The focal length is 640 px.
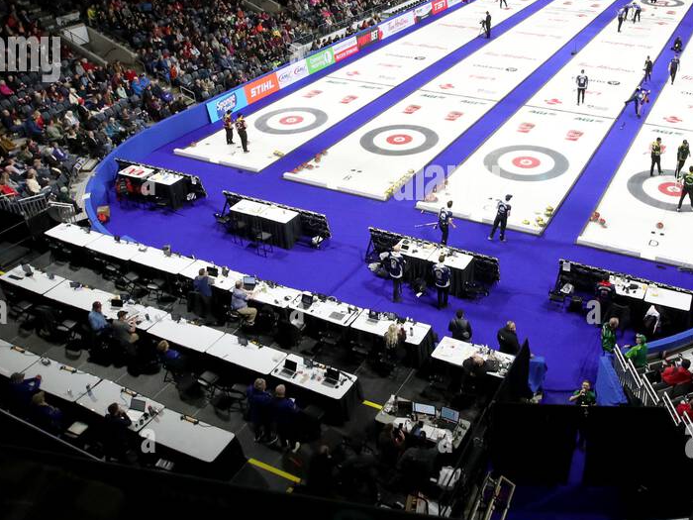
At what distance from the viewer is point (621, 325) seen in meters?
12.5

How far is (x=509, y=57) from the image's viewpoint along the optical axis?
29676mm

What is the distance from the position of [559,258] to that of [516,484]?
24.0ft

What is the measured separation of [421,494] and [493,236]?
864cm

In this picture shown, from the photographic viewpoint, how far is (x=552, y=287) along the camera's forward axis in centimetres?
1426

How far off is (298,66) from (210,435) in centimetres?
2147

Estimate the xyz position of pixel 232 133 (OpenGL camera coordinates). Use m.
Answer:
(-3.74, 4.31, -22.31)

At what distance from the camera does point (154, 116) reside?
23457mm

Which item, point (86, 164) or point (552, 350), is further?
point (86, 164)

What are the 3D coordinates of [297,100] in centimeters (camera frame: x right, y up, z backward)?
(-188, 651, -2638)

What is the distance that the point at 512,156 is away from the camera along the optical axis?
66.8 feet

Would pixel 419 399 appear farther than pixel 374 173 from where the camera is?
No

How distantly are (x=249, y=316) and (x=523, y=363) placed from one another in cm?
512

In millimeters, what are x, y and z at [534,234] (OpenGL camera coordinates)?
(4962, 671, -16264)

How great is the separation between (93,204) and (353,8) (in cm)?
2190

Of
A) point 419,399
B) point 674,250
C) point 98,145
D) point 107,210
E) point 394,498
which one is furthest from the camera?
point 98,145

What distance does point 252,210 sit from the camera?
16.9 metres

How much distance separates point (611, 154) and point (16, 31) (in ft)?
70.6

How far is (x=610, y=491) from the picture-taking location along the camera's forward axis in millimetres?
9205

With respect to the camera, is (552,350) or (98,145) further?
(98,145)

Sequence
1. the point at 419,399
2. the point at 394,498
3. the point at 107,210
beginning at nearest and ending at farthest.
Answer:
1. the point at 394,498
2. the point at 419,399
3. the point at 107,210

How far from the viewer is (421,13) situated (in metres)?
36.5

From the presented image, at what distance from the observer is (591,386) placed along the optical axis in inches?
441
